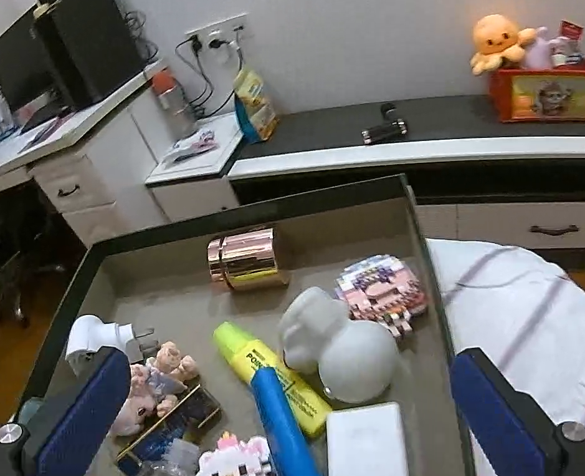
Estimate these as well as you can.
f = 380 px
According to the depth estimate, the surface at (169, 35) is 119.3 cm from the camera.
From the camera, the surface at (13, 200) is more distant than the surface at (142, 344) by 124.5 cm.
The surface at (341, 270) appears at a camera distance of 28.9 cm.
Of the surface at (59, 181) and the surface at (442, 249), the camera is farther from the surface at (59, 181).
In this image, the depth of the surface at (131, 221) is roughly 113.4 cm.
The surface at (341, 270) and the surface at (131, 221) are 100.8 cm apart.
